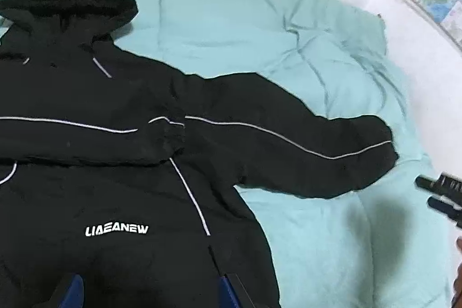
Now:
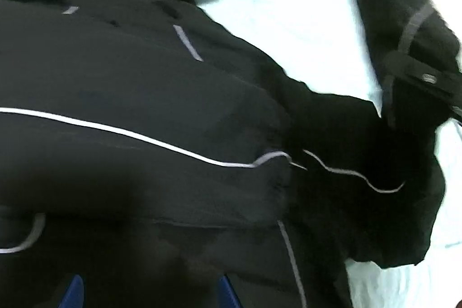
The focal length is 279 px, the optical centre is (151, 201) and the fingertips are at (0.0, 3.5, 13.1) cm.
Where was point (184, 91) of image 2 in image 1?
[94, 95]
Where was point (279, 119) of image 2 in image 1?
[164, 101]
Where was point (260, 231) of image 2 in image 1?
[153, 164]
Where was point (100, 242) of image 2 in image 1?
[49, 175]
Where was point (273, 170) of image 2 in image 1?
[157, 128]
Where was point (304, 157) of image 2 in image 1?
[191, 120]
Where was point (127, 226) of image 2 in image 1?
[71, 167]
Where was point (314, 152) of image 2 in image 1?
[201, 116]
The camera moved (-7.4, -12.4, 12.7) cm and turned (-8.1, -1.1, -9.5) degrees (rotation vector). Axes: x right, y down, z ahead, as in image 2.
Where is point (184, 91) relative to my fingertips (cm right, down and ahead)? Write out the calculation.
Same point in image 1: (94, 95)
Lens distortion: too large to triangulate
Depth ≈ 23.1 cm
Right of the camera ≈ 2.8 cm
Down from the camera ≈ -9.7 cm
Offset = (right, down, depth) - fingertips = (2.8, -9.7, 23.1) - (0.0, 3.5, 13.1) = (2.8, -13.2, 10.0) cm
Would closing now pinch that exact spot? no
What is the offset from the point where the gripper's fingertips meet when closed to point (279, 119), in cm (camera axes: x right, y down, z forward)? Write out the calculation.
Same point in image 1: (164, 101)
Lens distortion: too large to triangulate
Depth ≈ 27.7 cm
Right of the camera ≈ 14.2 cm
Down from the camera ≈ -9.2 cm
Offset = (right, down, depth) - fingertips = (14.2, -9.2, 27.7) - (0.0, 3.5, 13.1) = (14.2, -12.7, 14.6) cm
Would closing now pinch that exact spot? no
